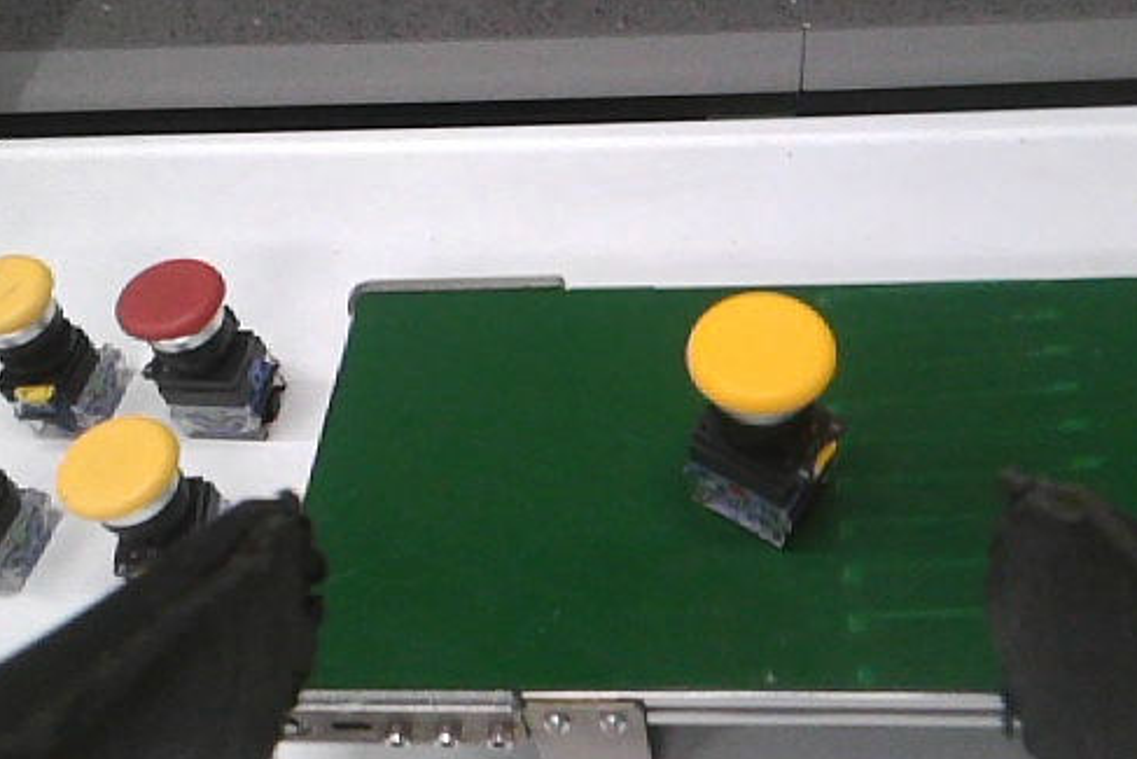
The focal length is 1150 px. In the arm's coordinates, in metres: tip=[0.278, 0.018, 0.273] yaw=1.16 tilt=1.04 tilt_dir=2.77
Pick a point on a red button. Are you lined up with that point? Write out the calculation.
Red button: pixel (171, 300)
Going straight down, the gripper lands: below the image
Gap right in the image ≈ -0.174 m
Gap up in the image ≈ 0.211 m
Image right, in the arm's axes = (cos(yaw), sin(yaw)) = (cos(1.16), sin(1.16)) = (0.399, 0.917)
Image up, in the arm's axes = (-sin(yaw), cos(yaw)) = (-0.917, 0.399)
Move = gap right × image right + gap up × image up = -0.174 × (0.399, 0.917) + 0.211 × (-0.917, 0.399) = (-0.263, -0.075) m
Goal = tip + move = (0.278, 0.018) + (-0.263, -0.075) = (0.015, -0.057) m
Distance to move = √((-0.263)² + (-0.075)²) = 0.273 m
Lined up (within 0.02 m)? 0.273 ≥ 0.02, so no
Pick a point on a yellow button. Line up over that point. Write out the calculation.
Yellow button: pixel (764, 351)
Going straight down, the gripper lands: below the image
Gap right in the image ≈ 0.028 m
Gap up in the image ≈ 0.138 m
Image right, in the arm's axes = (cos(yaw), sin(yaw)) = (cos(1.16), sin(1.16)) = (0.399, 0.917)
Image up, in the arm's axes = (-sin(yaw), cos(yaw)) = (-0.917, 0.399)
Move = gap right × image right + gap up × image up = 0.028 × (0.399, 0.917) + 0.138 × (-0.917, 0.399) = (-0.115, 0.081) m
Goal = tip + move = (0.278, 0.018) + (-0.115, 0.081) = (0.163, 0.099) m
Distance to move = √((-0.115)² + 0.081²) = 0.141 m
Lined up already (within 0.02 m)? 0.141 ≥ 0.02, so no
